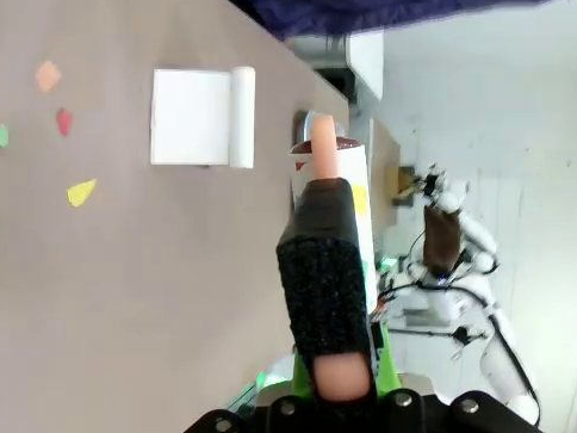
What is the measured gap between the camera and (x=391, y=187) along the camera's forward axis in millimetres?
2914

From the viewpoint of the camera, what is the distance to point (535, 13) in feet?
8.77

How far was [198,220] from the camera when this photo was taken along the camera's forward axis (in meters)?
0.55

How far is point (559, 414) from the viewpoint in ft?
10.63

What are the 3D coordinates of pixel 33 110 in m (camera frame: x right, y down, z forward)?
(-0.207, -0.088, 0.303)

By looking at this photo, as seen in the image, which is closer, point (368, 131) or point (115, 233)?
point (115, 233)

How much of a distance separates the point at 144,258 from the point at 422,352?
3799mm

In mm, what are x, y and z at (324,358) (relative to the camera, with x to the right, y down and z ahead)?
(9, 34, 100)

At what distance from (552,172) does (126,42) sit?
13.004 feet

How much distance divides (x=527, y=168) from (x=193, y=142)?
3.84 m

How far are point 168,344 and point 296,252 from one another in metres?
0.45

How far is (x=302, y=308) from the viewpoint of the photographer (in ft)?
0.32

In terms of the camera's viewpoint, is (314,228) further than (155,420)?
No

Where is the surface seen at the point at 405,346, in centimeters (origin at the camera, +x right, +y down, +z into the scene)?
(110.0, 122.1, 381.9)

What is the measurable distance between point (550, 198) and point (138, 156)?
3.91 meters

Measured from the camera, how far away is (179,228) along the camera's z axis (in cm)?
50.9

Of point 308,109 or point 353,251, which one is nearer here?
point 353,251

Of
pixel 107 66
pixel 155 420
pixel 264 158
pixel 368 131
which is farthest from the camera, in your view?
pixel 368 131

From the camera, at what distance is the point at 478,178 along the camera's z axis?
374.2 cm

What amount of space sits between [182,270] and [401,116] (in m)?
3.94

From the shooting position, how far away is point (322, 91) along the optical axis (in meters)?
1.01

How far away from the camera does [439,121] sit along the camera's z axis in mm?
3923

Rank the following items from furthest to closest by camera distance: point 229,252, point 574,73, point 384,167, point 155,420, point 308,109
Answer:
point 574,73 > point 384,167 > point 308,109 > point 229,252 > point 155,420
